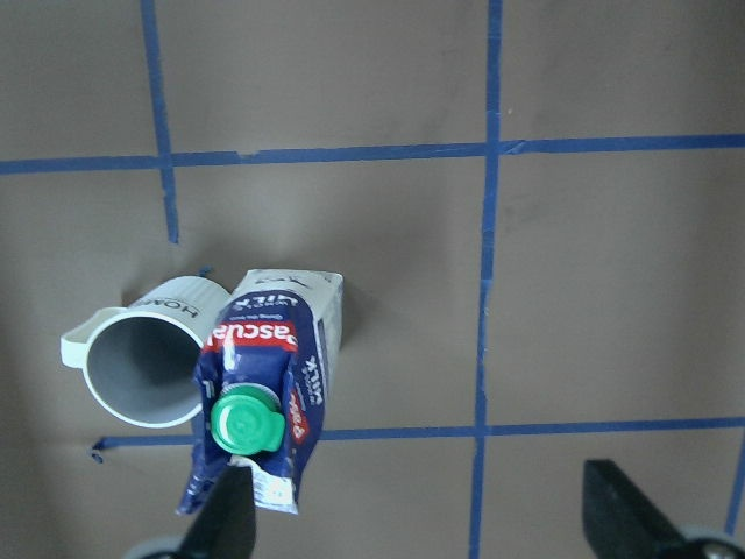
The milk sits 11.8 centimeters from the gripper's fingertips.
